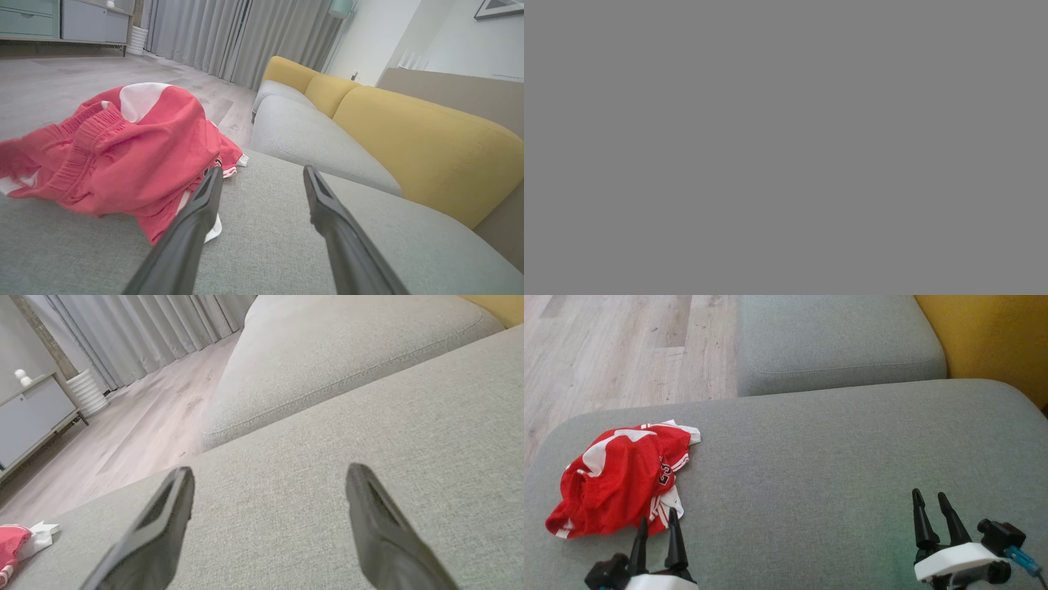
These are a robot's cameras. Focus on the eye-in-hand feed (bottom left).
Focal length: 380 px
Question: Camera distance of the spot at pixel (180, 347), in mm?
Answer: Approximately 3862 mm

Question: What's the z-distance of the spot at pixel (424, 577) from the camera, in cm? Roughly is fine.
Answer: Approximately 7 cm

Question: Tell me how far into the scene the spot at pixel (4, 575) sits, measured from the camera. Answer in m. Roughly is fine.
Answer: Approximately 0.40 m

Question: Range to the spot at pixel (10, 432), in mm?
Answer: Approximately 2381 mm

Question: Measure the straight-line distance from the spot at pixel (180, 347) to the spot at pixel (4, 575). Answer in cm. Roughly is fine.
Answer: Approximately 368 cm

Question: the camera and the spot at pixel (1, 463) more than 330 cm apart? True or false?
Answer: False

